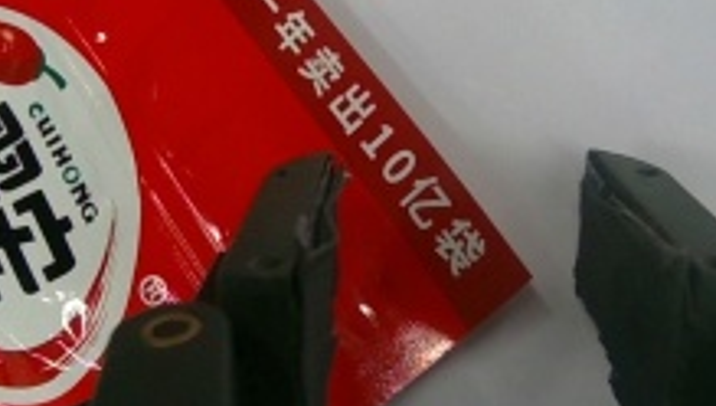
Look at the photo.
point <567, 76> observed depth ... 11.6 cm
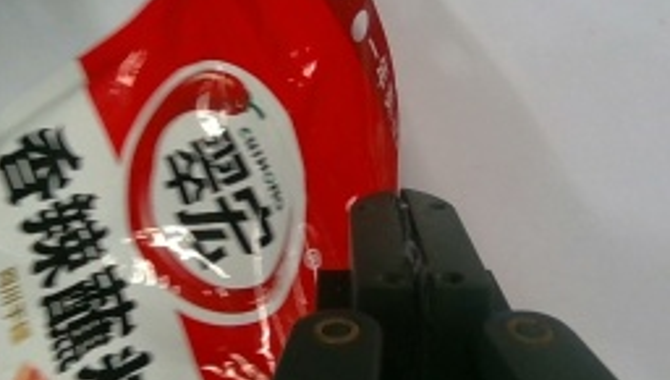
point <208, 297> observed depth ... 16.2 cm
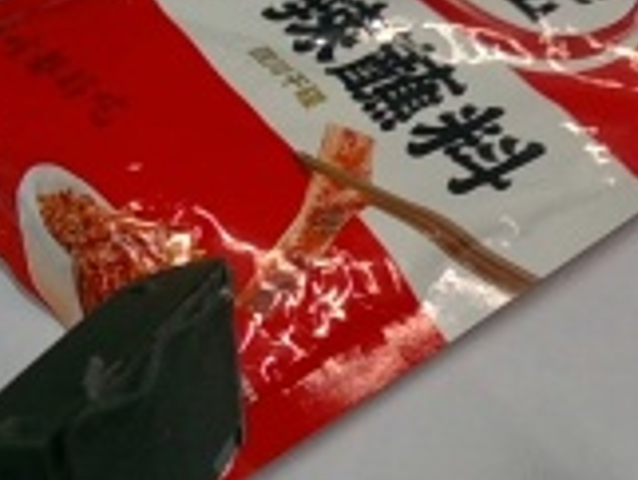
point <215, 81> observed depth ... 20.5 cm
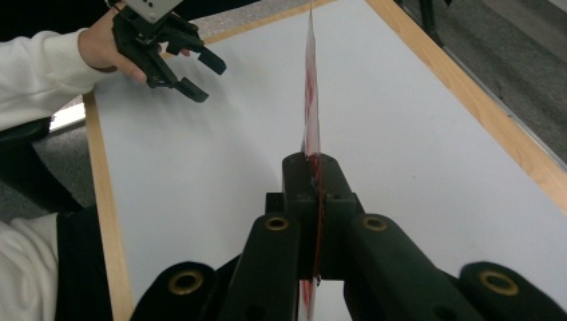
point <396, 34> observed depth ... 50.2 cm
